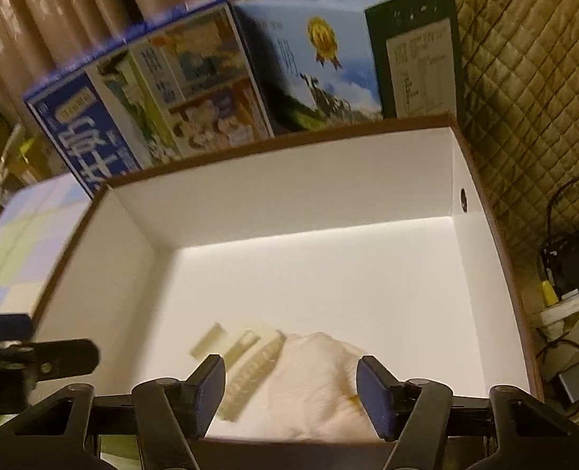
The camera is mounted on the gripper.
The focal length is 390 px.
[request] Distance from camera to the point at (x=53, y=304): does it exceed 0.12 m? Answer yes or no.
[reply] yes
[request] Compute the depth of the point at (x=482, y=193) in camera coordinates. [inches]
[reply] Looks like 9.4 in.
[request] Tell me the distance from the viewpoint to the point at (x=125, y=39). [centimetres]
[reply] The depth is 39.5 cm.
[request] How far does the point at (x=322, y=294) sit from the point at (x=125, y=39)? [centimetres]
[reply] About 36.1 cm apart.
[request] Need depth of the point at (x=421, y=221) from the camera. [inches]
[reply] Around 14.8 in.
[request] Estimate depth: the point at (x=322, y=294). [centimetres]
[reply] I'd estimate 35.3 cm.
